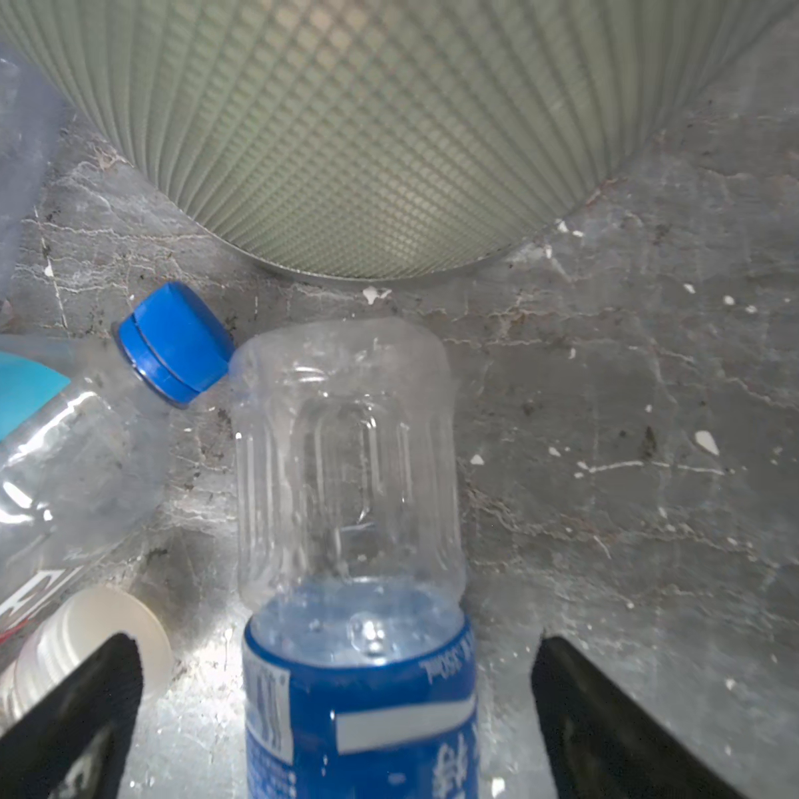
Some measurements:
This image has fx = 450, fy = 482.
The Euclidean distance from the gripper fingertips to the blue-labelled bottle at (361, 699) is 0.012 meters.
